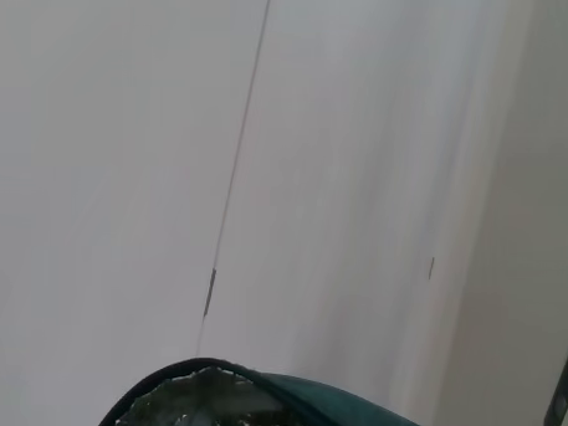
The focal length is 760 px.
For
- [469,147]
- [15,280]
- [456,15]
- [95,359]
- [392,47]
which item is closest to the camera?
[15,280]

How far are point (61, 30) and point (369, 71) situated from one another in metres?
0.46

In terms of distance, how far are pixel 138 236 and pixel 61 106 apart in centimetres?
12.4

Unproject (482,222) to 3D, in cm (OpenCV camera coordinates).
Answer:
(39.1, 2.0, 150.6)

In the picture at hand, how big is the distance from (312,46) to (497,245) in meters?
0.91

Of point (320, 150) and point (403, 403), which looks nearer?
point (320, 150)

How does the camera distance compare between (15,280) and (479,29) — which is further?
(479,29)

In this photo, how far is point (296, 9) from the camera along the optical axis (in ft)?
2.17

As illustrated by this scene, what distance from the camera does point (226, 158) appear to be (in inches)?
24.18

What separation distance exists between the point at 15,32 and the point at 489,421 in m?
1.30

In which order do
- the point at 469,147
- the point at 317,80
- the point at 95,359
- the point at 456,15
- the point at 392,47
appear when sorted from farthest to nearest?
the point at 469,147
the point at 456,15
the point at 392,47
the point at 317,80
the point at 95,359

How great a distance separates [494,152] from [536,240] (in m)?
0.19

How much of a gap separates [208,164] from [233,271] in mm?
116

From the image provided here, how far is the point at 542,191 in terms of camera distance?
1.47 meters

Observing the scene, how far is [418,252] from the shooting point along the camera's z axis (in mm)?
1157

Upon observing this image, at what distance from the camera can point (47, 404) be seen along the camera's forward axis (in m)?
0.49

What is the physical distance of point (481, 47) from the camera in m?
1.21

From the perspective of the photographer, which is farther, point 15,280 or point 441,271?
point 441,271

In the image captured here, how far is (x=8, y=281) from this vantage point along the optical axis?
434mm

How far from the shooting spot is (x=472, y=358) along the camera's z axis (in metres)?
1.50

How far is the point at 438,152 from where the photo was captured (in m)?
1.12

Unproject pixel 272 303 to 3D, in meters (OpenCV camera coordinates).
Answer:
(-0.011, 0.090, 0.749)

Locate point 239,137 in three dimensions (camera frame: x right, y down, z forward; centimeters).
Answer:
(-3.7, -6.3, 62.4)
